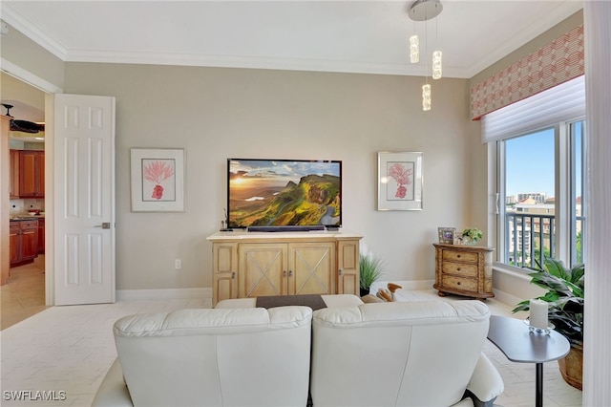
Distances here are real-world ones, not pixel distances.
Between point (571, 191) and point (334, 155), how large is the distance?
244 centimetres

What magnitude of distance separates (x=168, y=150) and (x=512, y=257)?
444cm

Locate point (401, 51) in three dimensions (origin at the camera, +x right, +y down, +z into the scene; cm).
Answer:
(115, -182, 331)

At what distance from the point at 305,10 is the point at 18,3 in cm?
262

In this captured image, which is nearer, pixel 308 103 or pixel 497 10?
pixel 497 10

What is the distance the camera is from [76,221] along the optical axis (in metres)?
3.23

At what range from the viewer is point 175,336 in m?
0.92

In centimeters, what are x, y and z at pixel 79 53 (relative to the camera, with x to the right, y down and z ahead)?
(-268, -177, 329)

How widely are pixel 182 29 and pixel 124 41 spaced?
2.61ft

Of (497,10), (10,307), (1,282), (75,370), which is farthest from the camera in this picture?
(1,282)

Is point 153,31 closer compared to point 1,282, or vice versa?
point 153,31

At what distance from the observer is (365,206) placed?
3.73m

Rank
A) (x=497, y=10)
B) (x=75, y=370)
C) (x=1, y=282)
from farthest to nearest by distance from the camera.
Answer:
(x=1, y=282) → (x=497, y=10) → (x=75, y=370)

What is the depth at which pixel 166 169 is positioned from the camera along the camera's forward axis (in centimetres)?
342

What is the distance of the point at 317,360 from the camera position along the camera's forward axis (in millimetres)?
1034

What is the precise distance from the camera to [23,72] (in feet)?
9.16

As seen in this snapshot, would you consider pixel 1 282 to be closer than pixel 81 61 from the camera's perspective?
No

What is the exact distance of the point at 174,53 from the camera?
3.37 meters

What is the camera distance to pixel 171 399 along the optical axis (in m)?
1.00

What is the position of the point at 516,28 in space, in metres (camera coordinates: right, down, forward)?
(2.19, -1.81, 2.87)

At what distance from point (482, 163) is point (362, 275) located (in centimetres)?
219

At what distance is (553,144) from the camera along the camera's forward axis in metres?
2.82

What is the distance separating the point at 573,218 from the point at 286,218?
2924 mm
